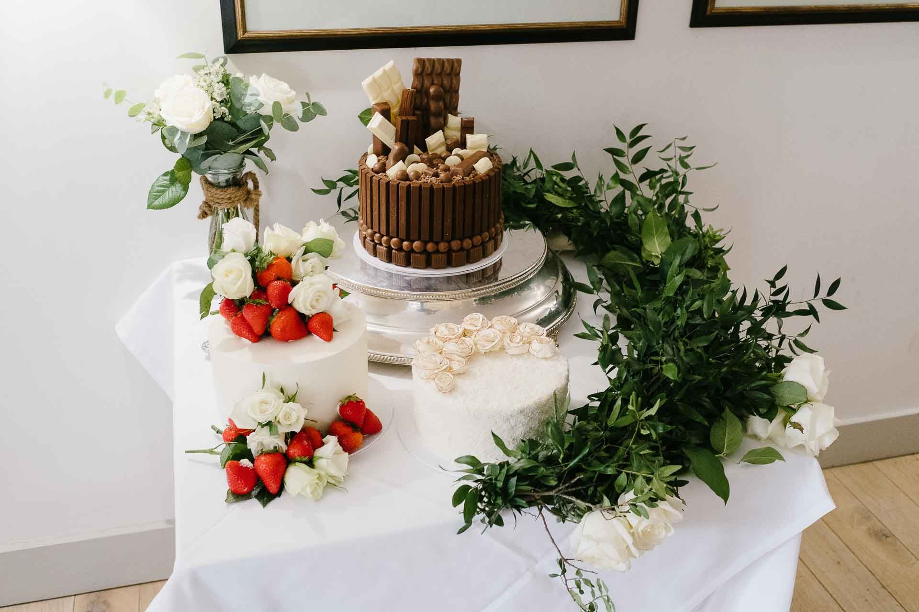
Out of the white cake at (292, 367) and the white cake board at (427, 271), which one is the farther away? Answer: That would be the white cake board.
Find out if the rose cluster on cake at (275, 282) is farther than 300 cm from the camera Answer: no
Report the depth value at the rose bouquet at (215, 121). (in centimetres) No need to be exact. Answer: Maybe 192 cm.
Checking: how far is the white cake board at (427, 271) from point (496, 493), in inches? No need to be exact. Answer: It comes to 19 in.
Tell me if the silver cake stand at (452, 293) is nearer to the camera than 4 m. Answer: yes
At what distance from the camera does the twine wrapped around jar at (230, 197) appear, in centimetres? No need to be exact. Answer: Close to 199 cm.
